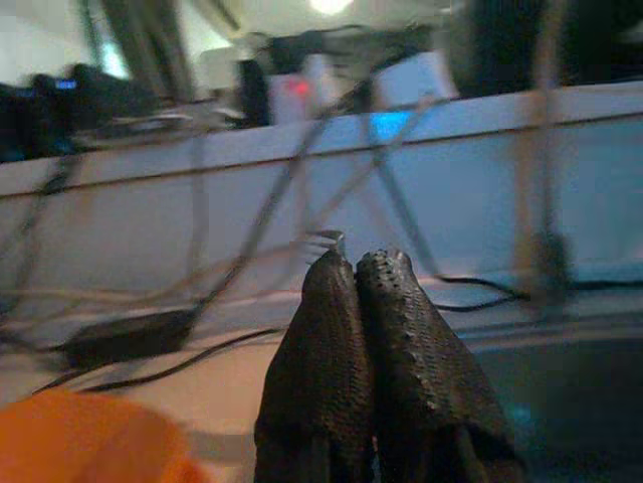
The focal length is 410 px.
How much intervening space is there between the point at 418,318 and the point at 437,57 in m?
0.394

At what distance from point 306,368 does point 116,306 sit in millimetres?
508

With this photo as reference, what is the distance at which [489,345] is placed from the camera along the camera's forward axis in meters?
0.398

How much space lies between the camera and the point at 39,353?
48.4 centimetres

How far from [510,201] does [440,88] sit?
0.147 metres

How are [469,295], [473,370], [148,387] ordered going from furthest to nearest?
[469,295]
[148,387]
[473,370]

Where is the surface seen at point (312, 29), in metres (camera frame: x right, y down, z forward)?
(-0.015, -0.251, 0.480)

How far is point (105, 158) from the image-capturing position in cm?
45.5

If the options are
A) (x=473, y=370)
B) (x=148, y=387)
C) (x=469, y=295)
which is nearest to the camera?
(x=473, y=370)

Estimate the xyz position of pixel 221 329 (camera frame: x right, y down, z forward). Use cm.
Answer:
(-12.6, 10.7, 48.7)

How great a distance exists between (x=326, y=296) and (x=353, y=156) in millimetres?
379

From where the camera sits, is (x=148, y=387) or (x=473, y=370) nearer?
(x=473, y=370)

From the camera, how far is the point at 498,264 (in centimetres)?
46.5

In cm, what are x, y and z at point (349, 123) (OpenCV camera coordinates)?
(2.4, -12.3, 42.6)

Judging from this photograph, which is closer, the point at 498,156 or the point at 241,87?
the point at 498,156

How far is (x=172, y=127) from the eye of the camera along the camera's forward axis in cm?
41.4

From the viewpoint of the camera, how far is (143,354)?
45.3 centimetres

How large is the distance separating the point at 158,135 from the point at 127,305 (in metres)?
0.214

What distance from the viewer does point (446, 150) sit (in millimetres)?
432

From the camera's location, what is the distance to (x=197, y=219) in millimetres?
464

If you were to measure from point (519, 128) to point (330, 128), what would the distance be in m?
0.198

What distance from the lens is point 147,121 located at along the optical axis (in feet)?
1.345
